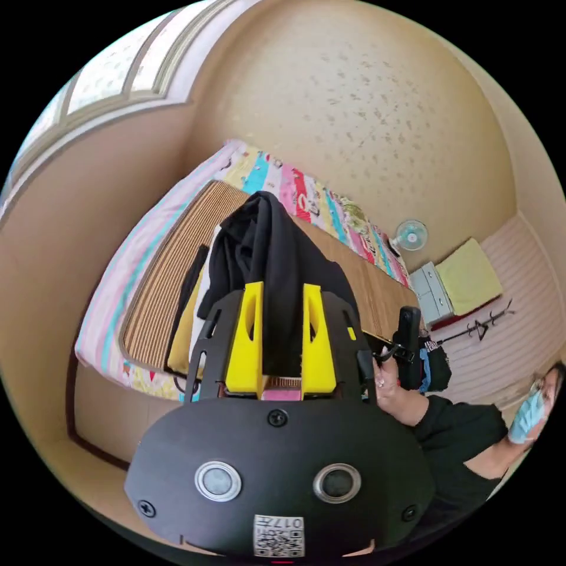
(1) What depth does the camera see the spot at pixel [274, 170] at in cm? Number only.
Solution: 95.9
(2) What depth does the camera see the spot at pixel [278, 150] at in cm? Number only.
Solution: 103.8
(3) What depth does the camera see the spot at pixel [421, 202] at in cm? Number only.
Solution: 129.1
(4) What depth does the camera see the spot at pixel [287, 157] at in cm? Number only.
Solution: 108.9
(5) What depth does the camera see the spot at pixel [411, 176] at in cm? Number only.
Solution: 109.4
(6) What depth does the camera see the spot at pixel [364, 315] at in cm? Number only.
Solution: 78.9
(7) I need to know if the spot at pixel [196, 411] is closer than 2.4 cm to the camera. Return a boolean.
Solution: false
